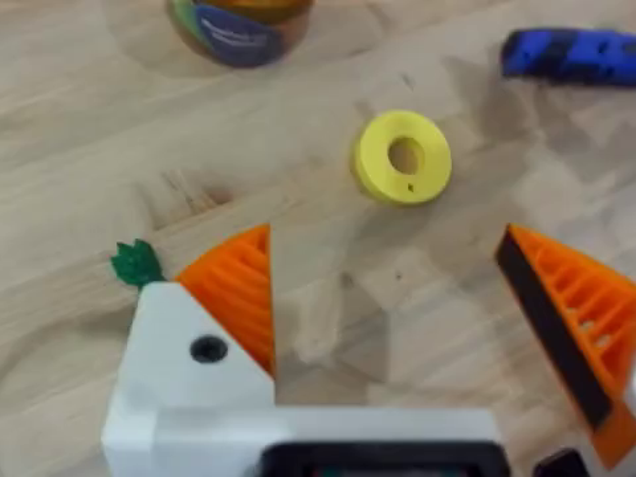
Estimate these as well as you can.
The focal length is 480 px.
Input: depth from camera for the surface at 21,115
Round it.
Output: About 16 in
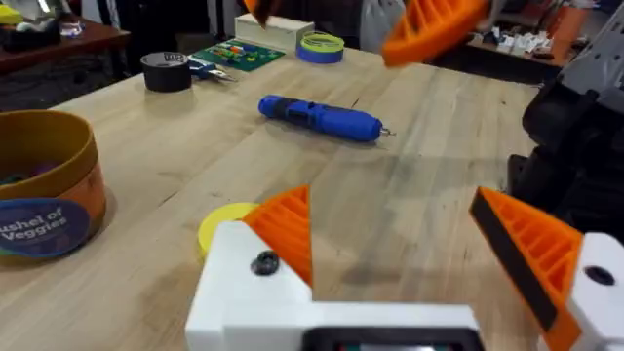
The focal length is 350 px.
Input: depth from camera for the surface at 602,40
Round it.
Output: About 13 in
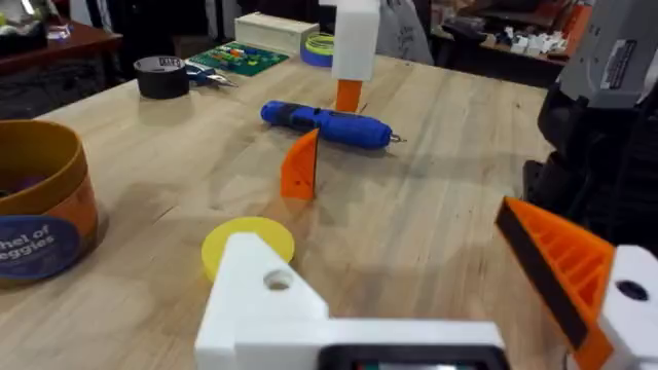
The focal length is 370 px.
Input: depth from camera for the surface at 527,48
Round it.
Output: About 70 in
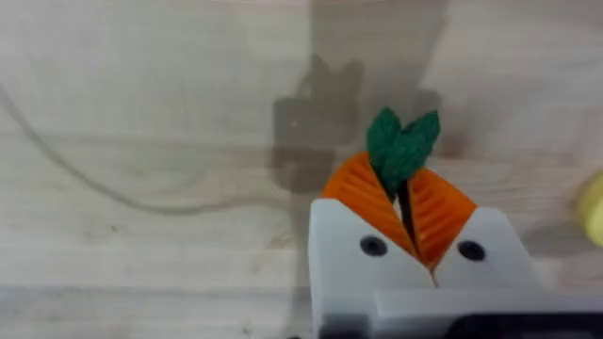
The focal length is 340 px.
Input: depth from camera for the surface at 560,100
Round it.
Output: About 9 in
